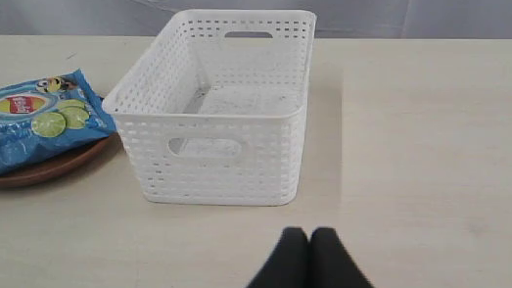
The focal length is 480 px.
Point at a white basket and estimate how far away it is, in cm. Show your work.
Pixel: (232, 131)
Endpoints: (104, 102), (305, 109)
Size in the image = sqrt((305 - 104)**2 + (109 - 102)**2) = 201 px
Real size ~ 14.6 cm
Distance = focal length * real size / size in the image = 480 * 14.6 / 201 = 34.9 cm
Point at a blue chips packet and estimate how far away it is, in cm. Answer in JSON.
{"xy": [38, 119], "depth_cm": 42.6}
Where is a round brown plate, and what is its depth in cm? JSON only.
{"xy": [34, 174], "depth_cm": 40.4}
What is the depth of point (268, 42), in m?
0.526
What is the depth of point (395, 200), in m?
0.395
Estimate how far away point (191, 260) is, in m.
0.347
